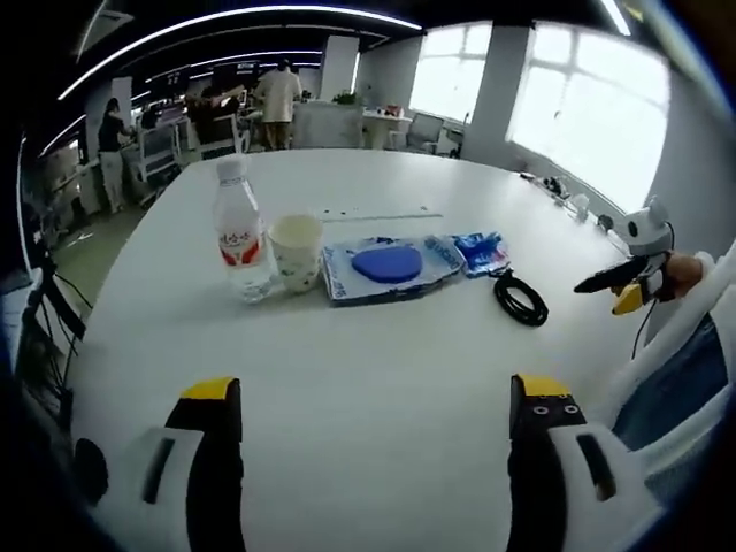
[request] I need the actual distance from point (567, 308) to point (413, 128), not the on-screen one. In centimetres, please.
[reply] 305.6 centimetres
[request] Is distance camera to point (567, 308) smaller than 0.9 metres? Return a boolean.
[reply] True
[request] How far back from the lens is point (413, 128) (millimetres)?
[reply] 2712 millimetres
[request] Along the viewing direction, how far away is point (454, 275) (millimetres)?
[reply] 354 millimetres
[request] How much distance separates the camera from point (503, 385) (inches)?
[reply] 9.3 inches
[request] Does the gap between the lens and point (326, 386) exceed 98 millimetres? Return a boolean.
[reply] True
